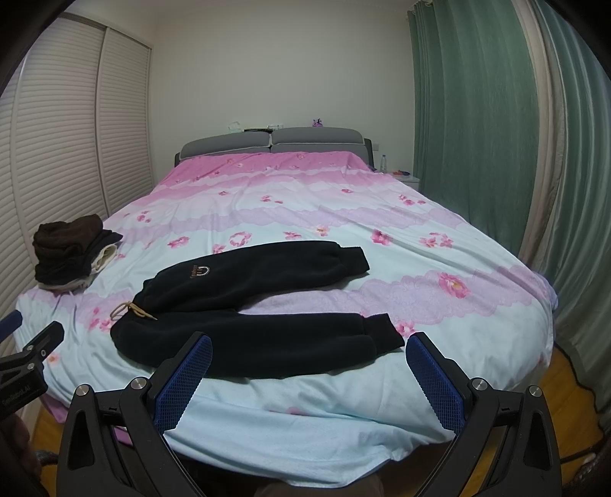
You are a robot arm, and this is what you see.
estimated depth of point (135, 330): 32 centimeters
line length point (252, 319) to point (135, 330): 22 centimeters
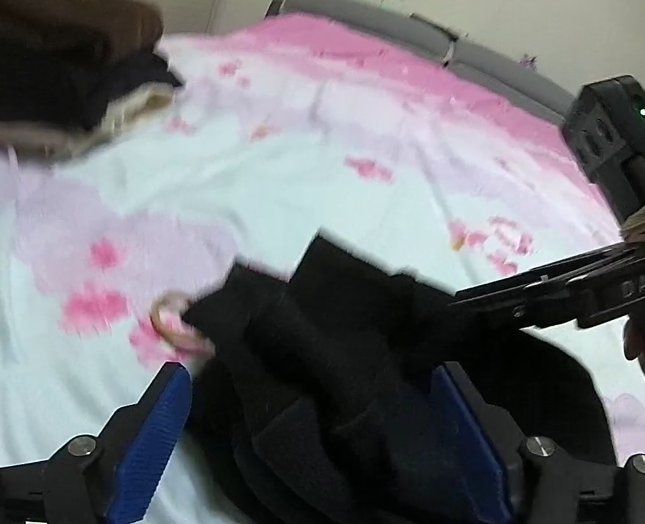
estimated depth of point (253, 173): 39 centimeters
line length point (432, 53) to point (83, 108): 187 centimeters
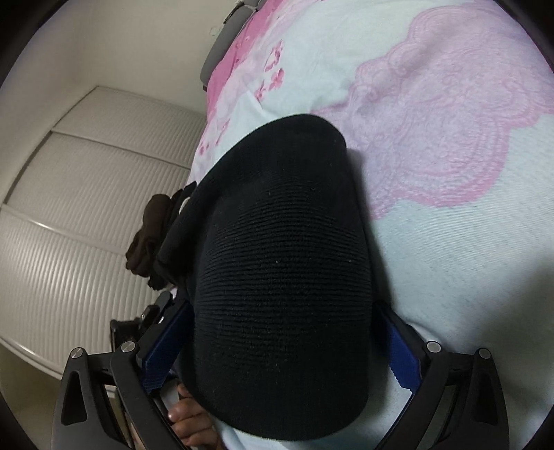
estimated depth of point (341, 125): 14 centimeters
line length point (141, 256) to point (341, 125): 61 centimeters
